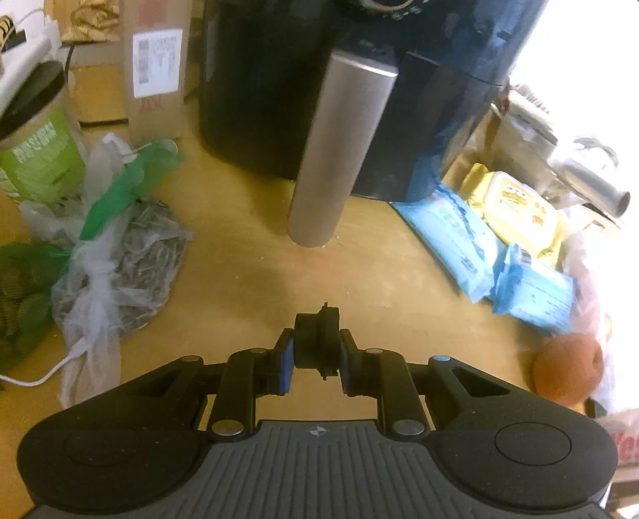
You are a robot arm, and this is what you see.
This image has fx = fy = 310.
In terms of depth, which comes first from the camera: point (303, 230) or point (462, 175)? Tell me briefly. point (303, 230)
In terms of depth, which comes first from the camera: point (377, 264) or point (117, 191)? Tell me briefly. point (117, 191)
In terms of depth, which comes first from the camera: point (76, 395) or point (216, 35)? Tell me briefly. point (76, 395)
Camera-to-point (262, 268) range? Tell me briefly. It's about 0.225 meters away.
